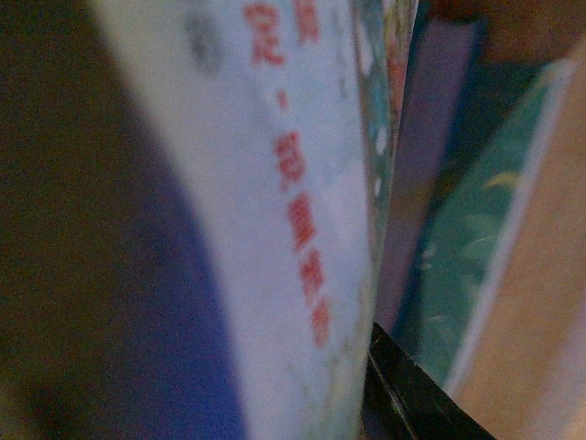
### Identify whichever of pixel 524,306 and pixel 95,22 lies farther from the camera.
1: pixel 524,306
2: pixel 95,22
1

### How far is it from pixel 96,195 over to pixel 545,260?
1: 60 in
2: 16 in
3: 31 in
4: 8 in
4

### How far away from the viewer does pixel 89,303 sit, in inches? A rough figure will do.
2 in

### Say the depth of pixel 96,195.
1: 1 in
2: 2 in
2

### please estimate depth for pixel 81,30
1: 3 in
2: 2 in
2

